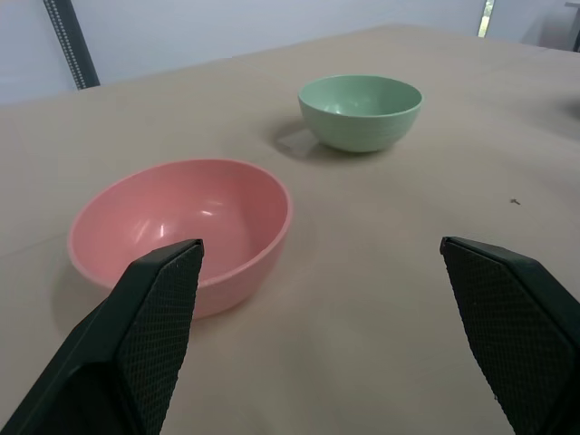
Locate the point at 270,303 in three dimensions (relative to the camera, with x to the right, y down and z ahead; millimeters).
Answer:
(-12, 53, 225)

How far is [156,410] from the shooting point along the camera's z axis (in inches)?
2.71

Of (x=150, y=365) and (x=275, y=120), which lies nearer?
(x=150, y=365)

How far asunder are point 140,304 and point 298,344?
0.151 meters

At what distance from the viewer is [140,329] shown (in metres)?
0.063

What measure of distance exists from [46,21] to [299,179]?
2.096ft

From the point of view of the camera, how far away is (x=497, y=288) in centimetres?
7.7

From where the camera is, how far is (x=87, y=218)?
22.4 centimetres

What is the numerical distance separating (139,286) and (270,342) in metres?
0.148

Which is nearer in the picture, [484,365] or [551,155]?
[484,365]

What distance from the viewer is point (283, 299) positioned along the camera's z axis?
22.7 centimetres

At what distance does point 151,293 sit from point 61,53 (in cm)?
81.2

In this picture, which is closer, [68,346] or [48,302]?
[68,346]

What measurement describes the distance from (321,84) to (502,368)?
14.90 inches

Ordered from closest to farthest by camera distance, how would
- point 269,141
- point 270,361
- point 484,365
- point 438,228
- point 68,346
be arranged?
point 68,346 < point 484,365 < point 270,361 < point 438,228 < point 269,141

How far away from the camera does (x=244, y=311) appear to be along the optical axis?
22.1 centimetres

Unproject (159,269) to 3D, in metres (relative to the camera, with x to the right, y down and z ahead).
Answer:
(-0.027, 0.011, 0.074)

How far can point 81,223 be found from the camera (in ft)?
0.715

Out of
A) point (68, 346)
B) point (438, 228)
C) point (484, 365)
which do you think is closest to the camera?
point (68, 346)

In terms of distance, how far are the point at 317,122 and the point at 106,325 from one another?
1.009 ft

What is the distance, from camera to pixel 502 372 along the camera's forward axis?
2.95 inches

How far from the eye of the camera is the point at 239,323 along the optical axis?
21.4cm

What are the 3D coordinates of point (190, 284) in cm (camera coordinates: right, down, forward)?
(-2.6, 1.7, 9.2)
